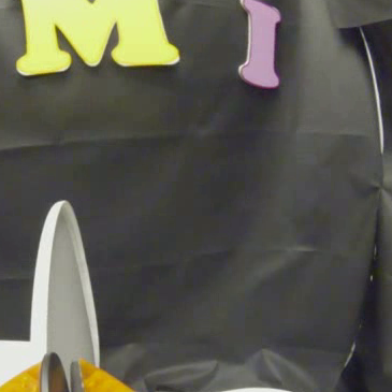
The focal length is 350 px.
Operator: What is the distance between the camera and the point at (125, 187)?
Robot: 89.2 centimeters
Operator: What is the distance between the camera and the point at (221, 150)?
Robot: 98.2 centimeters
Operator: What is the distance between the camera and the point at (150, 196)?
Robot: 92.9 centimeters
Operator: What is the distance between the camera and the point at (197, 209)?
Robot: 100.4 centimeters
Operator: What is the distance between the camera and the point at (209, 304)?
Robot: 113.3 centimeters
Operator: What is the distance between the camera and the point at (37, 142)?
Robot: 76.5 centimeters
